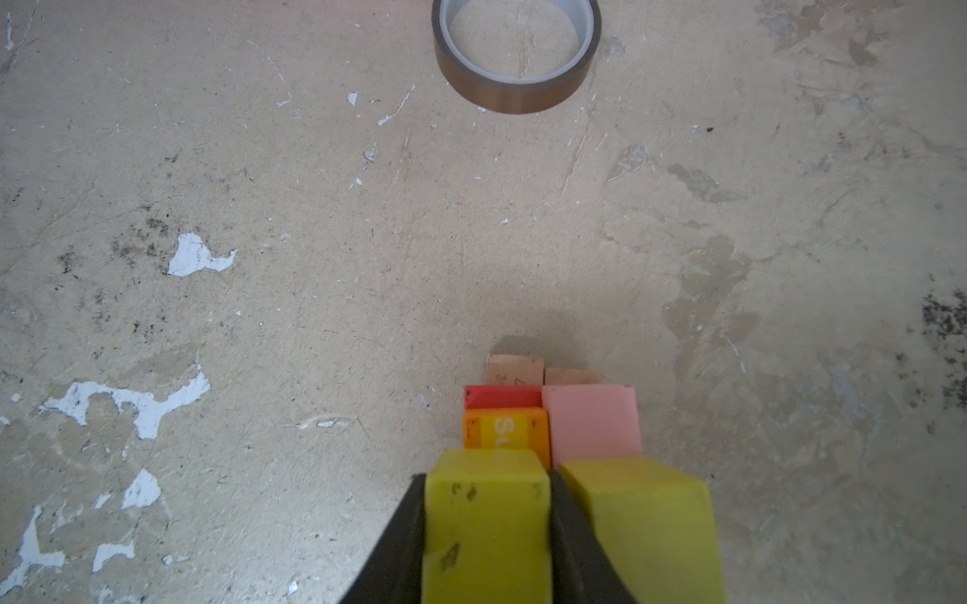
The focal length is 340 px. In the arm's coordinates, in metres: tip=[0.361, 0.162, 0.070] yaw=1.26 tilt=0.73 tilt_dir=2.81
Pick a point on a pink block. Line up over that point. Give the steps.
Pink block: at (592, 421)
Where the gripper would land: (478, 494)
Error right in the picture: about 0.038 m
Error up in the picture: about 0.016 m
Picture right, in the arm's axes = (cos(yaw), sin(yaw)) = (cos(1.26), sin(1.26)) = (0.306, 0.952)
Picture up, in the arm's axes = (-sin(yaw), cos(yaw)) = (-0.952, 0.306)
Move = error right * picture right + error up * picture up = 0.038 * (0.306, 0.952) + 0.016 * (-0.952, 0.306) = (-0.004, 0.041) m
Target = tip + move = (0.361, 0.162) + (-0.004, 0.041) = (0.357, 0.203) m
Length of the move = sqrt((-0.004)^2 + 0.041^2) = 0.041 m
Lined up before the move (within 0.02 m)? 0.041 >= 0.02, so no
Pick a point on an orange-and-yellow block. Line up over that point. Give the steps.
Orange-and-yellow block: at (504, 430)
Where the gripper would land: (478, 494)
Error right in the picture: about 0.009 m
Error up in the picture: about 0.014 m
Picture right, in the arm's axes = (cos(yaw), sin(yaw)) = (cos(1.26), sin(1.26)) = (0.306, 0.952)
Picture up, in the arm's axes = (-sin(yaw), cos(yaw)) = (-0.952, 0.306)
Move = error right * picture right + error up * picture up = 0.009 * (0.306, 0.952) + 0.014 * (-0.952, 0.306) = (-0.011, 0.013) m
Target = tip + move = (0.361, 0.162) + (-0.011, 0.013) = (0.350, 0.175) m
Length of the move = sqrt((-0.011)^2 + 0.013^2) = 0.017 m
Lined up before the move (within 0.02 m)? 0.017 < 0.02, so yes
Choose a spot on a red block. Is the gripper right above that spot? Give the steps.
Red block: at (502, 395)
Where the gripper would land: (478, 494)
Error right in the picture: about 0.010 m
Error up in the picture: about 0.025 m
Picture right, in the arm's axes = (cos(yaw), sin(yaw)) = (cos(1.26), sin(1.26)) = (0.306, 0.952)
Picture up, in the arm's axes = (-sin(yaw), cos(yaw)) = (-0.952, 0.306)
Move = error right * picture right + error up * picture up = 0.010 * (0.306, 0.952) + 0.025 * (-0.952, 0.306) = (-0.021, 0.017) m
Target = tip + move = (0.361, 0.162) + (-0.021, 0.017) = (0.340, 0.179) m
Length of the move = sqrt((-0.021)^2 + 0.017^2) = 0.027 m
Lined up (within 0.02 m)? 0.027 >= 0.02, so no
